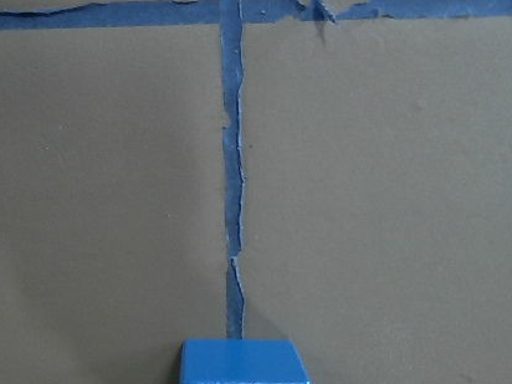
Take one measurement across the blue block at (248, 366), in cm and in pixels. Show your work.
True size: about 5.0 cm
Edges: (182, 360), (305, 373)
Apparent size = sqrt((305 - 182)^2 + (373 - 360)^2) = 124 px
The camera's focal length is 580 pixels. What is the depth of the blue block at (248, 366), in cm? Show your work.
Depth = focal length * true size / apparent size = 580 * 5.0 / 124 = 23.4 cm
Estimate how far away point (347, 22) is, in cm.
24.3
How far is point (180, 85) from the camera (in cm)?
24.6
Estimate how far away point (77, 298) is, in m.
0.260
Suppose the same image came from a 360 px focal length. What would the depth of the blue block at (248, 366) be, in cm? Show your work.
Depth = focal length * true size / apparent size = 360 * 5.0 / 124 = 14.5 cm
